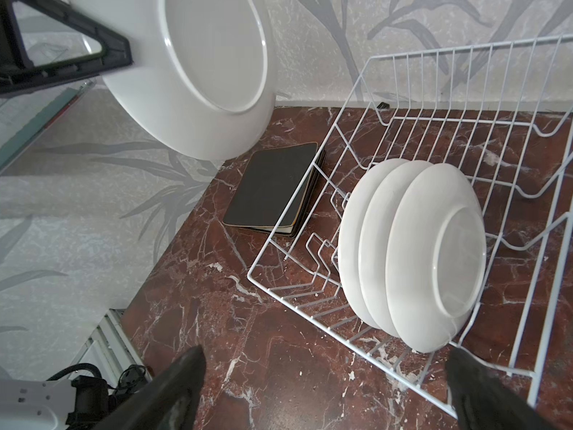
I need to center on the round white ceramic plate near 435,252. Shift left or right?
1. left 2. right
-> 2.
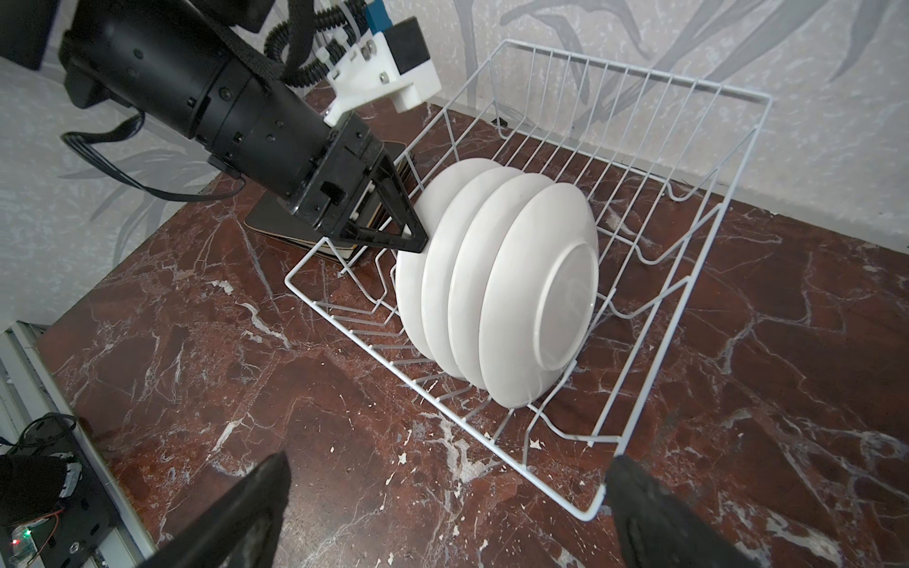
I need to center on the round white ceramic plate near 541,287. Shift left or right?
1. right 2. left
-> 1.
